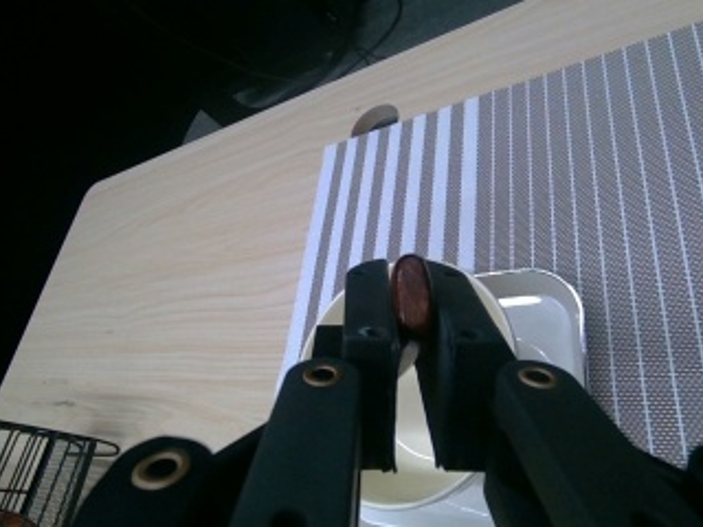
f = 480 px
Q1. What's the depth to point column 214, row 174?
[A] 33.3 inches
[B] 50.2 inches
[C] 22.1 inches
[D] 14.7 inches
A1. [C]

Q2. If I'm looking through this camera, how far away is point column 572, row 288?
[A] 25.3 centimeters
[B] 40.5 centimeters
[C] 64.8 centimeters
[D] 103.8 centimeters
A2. [A]

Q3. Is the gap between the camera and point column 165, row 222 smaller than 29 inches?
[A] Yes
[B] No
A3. [A]

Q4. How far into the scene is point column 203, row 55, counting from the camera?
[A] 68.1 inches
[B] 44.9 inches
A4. [A]

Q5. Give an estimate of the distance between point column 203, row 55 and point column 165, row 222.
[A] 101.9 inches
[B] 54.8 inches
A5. [B]

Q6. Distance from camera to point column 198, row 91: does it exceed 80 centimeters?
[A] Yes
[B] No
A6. [A]

